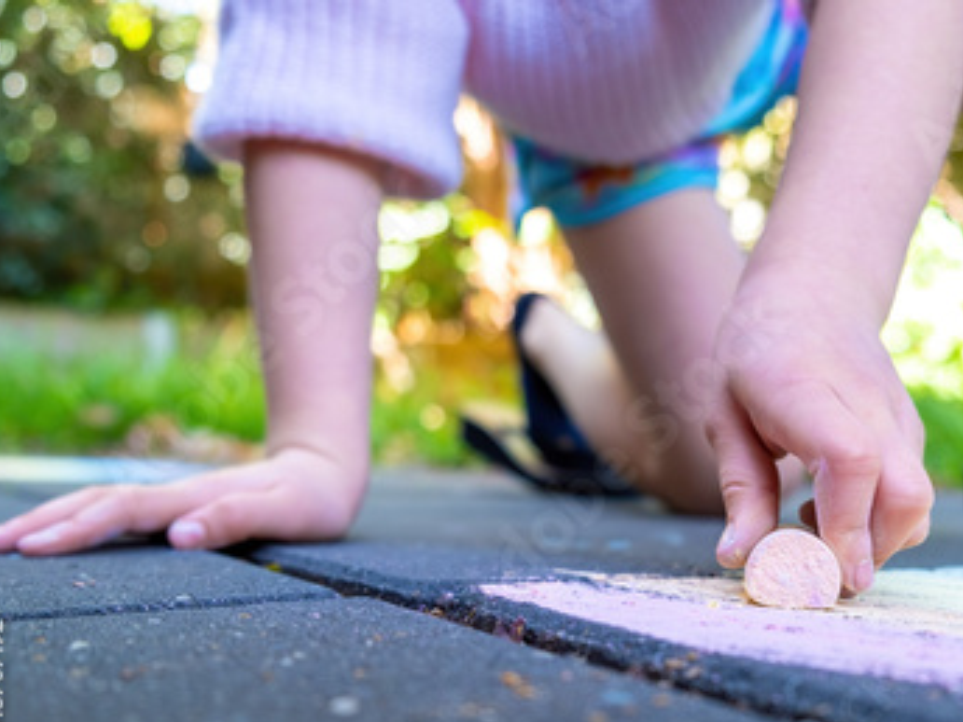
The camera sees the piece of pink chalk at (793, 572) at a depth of 0.524 meters.
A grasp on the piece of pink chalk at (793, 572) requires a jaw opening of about 0.025 meters.
